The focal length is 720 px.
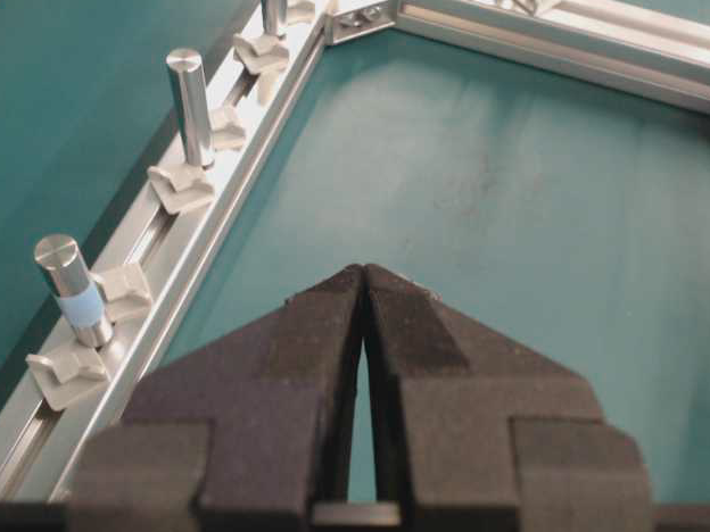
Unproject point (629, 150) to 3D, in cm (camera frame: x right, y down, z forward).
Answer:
(13.1, -5.5, 34.7)

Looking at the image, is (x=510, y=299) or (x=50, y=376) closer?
(x=50, y=376)

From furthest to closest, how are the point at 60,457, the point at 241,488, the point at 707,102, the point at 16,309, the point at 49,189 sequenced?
the point at 707,102 → the point at 49,189 → the point at 16,309 → the point at 60,457 → the point at 241,488

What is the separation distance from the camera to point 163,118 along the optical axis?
1.092ft

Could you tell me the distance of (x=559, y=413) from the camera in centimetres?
7.7

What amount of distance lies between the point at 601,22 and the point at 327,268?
18.5 cm

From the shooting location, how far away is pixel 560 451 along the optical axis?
7.2cm

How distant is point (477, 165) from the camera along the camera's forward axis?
13.15 inches

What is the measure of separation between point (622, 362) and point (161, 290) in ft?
0.590

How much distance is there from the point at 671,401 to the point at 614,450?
9.17 inches

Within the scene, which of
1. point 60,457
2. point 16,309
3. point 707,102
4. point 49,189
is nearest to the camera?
point 60,457

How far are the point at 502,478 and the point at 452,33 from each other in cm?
32.9

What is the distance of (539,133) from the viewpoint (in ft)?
1.141

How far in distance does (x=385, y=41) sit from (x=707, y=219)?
0.582 ft

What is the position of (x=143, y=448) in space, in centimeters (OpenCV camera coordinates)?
(-2.1, 1.8, 7.1)

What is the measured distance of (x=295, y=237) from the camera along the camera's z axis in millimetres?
305

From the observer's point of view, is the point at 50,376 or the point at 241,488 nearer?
the point at 241,488

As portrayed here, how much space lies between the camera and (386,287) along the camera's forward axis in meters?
0.127

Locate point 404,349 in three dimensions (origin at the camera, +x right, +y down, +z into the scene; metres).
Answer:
(0.006, 0.011, 0.094)

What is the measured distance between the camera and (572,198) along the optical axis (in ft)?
1.079

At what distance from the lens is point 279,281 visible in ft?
0.960

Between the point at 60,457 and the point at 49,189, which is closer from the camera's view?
the point at 60,457

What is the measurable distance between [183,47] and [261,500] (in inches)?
12.95
